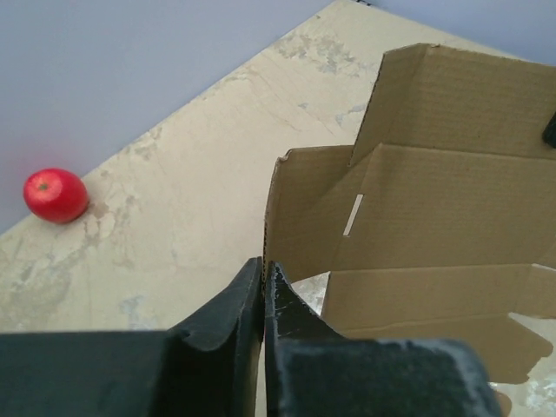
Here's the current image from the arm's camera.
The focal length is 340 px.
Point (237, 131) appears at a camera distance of 57.3 cm.
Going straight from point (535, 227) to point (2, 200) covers 62.6 cm.
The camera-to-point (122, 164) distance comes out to 55.7 cm.
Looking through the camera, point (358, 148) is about 16.0 cm away.
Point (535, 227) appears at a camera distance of 22.4 cm.
